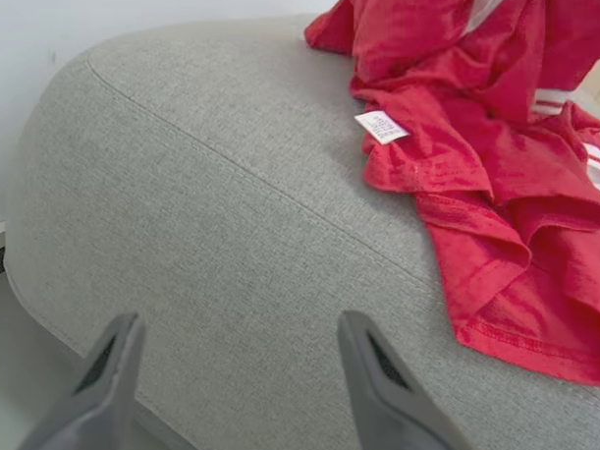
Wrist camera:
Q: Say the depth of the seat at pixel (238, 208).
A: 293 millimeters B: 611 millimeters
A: A
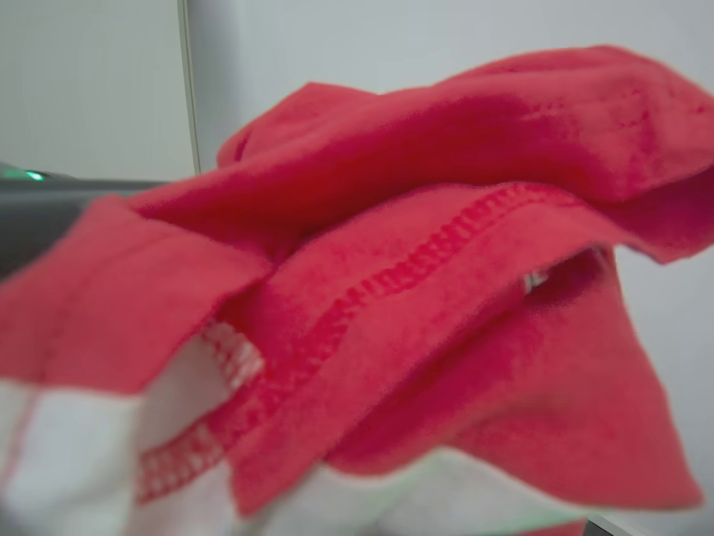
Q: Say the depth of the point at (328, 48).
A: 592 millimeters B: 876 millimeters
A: A
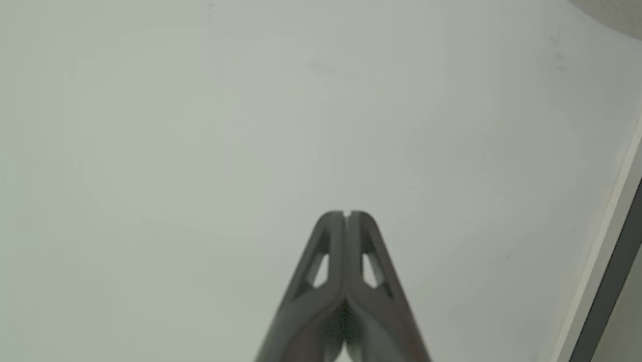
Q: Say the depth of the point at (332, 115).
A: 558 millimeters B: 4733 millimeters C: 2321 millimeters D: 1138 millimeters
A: A
